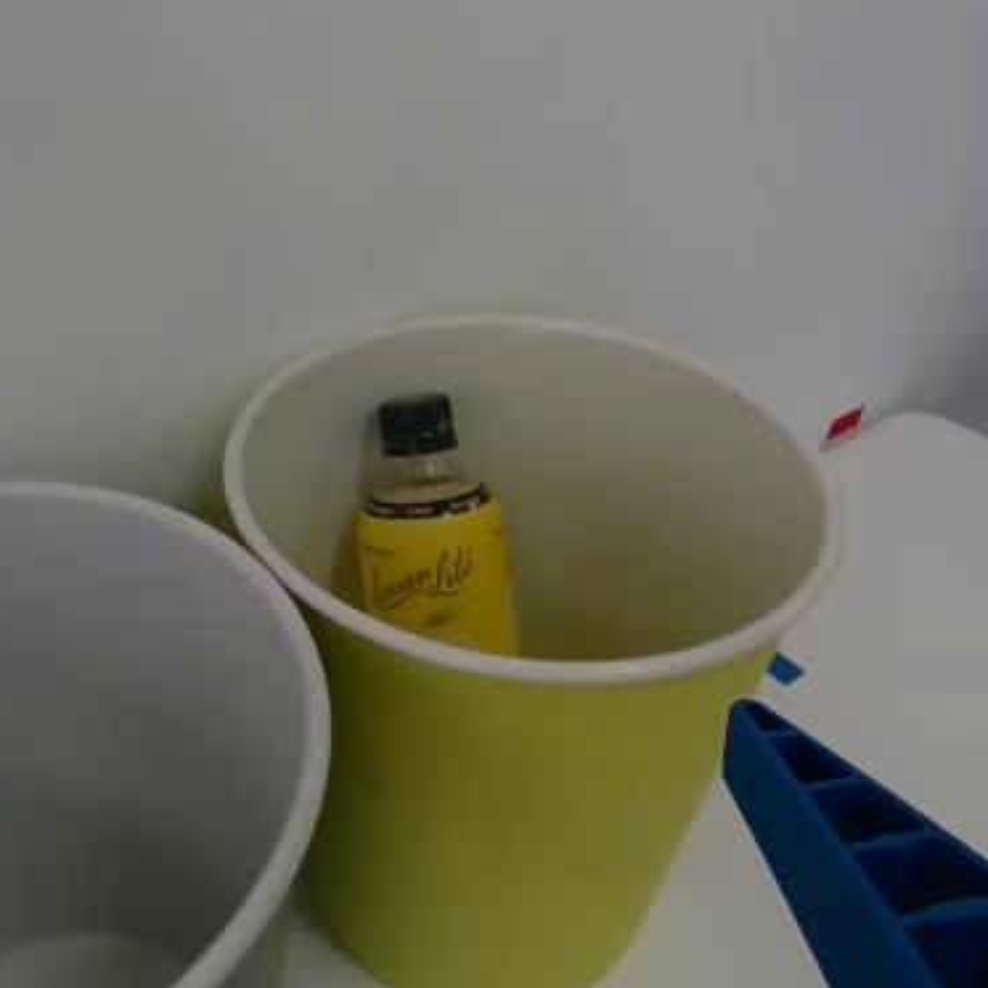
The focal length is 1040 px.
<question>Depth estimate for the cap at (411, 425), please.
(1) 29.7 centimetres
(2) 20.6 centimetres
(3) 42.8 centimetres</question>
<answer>3</answer>
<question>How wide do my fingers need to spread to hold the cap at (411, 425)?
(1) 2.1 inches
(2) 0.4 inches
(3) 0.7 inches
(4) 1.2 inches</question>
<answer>4</answer>
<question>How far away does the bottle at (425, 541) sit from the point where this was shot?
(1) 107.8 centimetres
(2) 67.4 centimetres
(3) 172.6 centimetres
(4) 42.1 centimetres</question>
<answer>4</answer>
